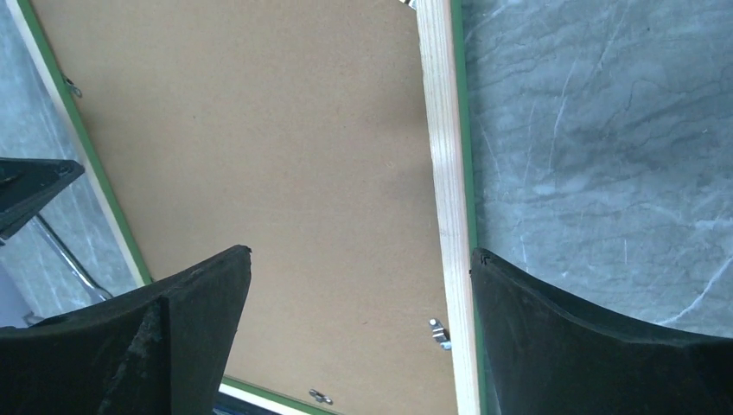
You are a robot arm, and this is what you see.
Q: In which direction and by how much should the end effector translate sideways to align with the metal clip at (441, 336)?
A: 5.1 cm right
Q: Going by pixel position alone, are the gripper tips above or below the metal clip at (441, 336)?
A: above
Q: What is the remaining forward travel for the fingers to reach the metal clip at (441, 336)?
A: 1.2 cm
